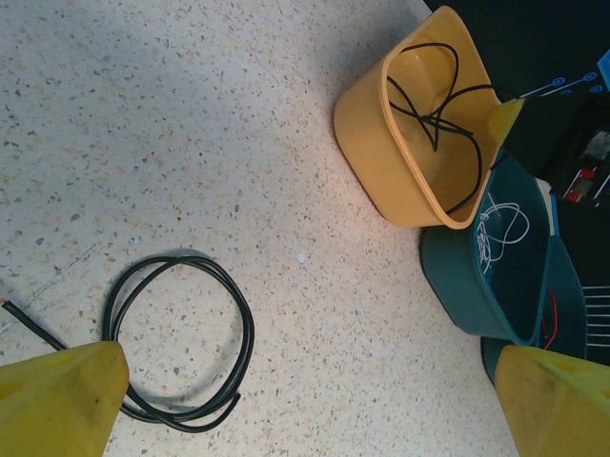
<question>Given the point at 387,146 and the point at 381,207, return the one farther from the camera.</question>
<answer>the point at 381,207</answer>
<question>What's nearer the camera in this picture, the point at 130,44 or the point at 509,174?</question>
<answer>the point at 130,44</answer>
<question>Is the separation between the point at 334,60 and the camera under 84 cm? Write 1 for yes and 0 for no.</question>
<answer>1</answer>
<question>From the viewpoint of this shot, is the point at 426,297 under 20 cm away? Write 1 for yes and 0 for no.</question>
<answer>0</answer>
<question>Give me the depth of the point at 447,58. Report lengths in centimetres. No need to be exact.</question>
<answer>44 cm</answer>
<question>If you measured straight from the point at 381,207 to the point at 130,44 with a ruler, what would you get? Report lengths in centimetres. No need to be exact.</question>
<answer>23 cm</answer>
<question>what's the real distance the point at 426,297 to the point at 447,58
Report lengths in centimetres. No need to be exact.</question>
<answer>28 cm</answer>
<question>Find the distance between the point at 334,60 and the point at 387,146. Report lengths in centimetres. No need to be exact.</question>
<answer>12 cm</answer>
